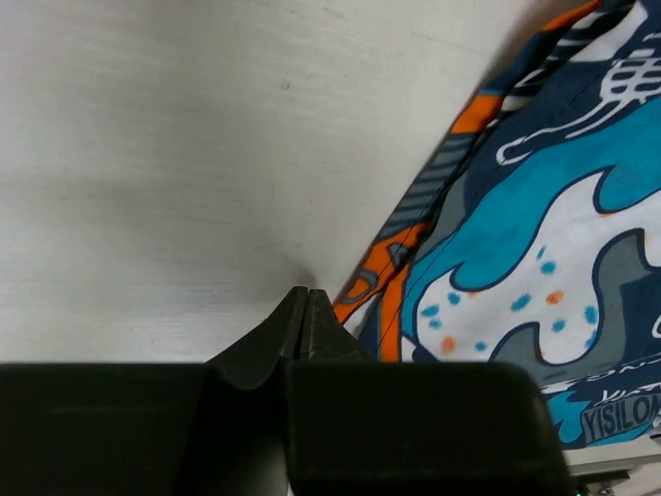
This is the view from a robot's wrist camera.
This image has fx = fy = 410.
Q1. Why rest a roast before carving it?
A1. Resting lets the juices settle back through the meat, so less runs out when it is cut.

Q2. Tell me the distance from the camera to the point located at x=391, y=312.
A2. approximately 16.4cm

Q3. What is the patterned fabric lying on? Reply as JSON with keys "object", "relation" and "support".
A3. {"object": "patterned fabric", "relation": "on", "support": "pale surface"}

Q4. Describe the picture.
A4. A dark gripper reaches over a pale surface toward a piece of fabric with a bold blue, white, grey and orange pattern.

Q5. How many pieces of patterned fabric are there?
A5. Just one.

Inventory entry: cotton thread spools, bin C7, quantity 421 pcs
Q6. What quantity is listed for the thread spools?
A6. The listed quantity is 421 pcs.

